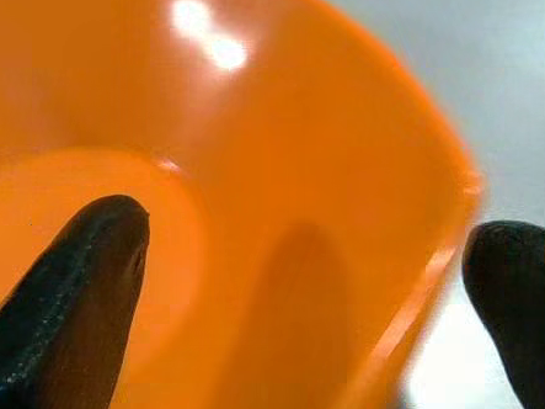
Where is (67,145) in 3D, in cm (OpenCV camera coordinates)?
(-7.4, -2.1, 18.0)

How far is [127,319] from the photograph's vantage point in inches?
3.51

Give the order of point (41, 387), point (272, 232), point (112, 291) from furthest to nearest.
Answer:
point (272, 232)
point (112, 291)
point (41, 387)

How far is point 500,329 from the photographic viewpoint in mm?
91

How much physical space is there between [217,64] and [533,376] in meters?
0.132

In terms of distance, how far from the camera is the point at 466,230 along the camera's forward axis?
0.111 metres

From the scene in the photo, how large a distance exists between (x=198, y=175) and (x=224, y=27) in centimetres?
5.2

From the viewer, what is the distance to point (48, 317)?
0.062 meters

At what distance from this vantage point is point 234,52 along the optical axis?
0.170 meters

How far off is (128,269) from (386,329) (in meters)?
0.051

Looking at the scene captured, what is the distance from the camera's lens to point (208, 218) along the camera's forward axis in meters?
0.162

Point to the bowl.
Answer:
[245, 132]

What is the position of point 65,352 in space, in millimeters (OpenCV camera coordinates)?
(-26, 19, 63)

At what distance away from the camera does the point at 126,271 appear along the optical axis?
86 mm

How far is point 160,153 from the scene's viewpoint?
176mm

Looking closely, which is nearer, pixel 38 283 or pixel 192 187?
pixel 38 283

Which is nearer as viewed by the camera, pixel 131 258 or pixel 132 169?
pixel 131 258
